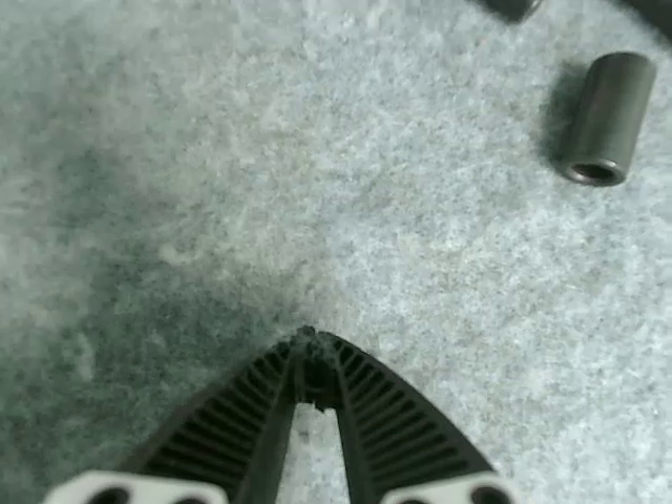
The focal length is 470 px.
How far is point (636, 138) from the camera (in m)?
0.129
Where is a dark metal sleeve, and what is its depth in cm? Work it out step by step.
Location: (620, 81)
Endpoints: (590, 184), (626, 52)
Apparent size = √((626 - 590)² + (184 - 52)²) = 137 px
True size ≈ 3.6 cm
Depth = focal length × true size / apparent size = 470 × 3.6 / 137 = 12.4 cm
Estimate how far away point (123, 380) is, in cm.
13.0
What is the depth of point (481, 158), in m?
0.140
